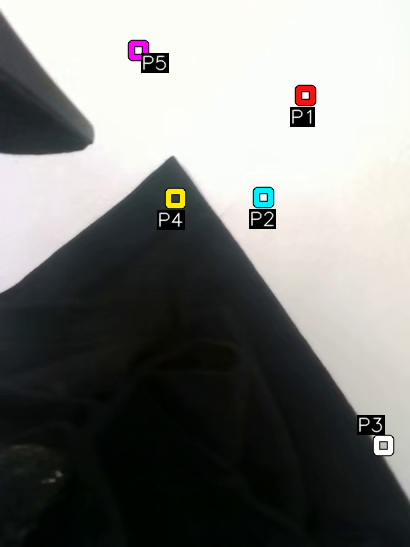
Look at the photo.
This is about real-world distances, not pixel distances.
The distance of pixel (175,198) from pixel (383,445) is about 0.10 metres.
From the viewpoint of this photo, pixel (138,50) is 0.19 metres away.
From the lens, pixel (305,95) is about 0.17 metres away.
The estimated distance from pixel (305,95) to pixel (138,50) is 0.06 metres.
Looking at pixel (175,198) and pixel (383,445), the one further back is pixel (175,198).
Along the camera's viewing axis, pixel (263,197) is 0.17 metres out.
